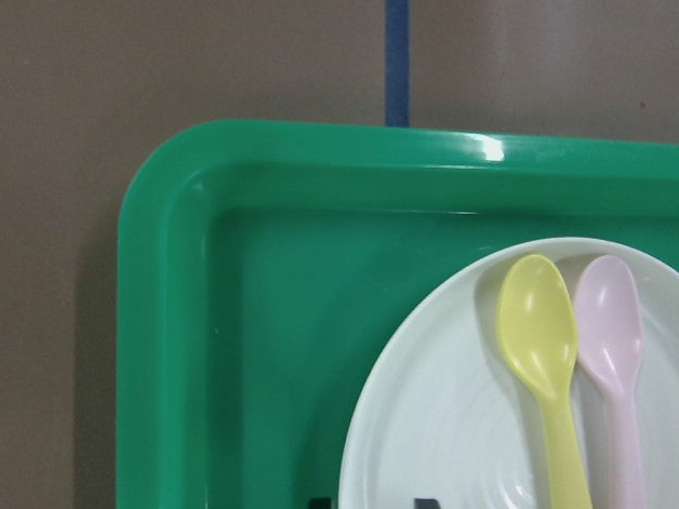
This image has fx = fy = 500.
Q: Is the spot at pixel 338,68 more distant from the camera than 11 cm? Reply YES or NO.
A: YES
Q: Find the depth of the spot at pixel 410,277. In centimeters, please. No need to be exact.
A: about 20 cm
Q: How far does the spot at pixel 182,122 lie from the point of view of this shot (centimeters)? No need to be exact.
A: about 19 cm
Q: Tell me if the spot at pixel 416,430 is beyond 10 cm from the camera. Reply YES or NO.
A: YES
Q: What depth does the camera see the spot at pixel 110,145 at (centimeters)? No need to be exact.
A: about 18 cm
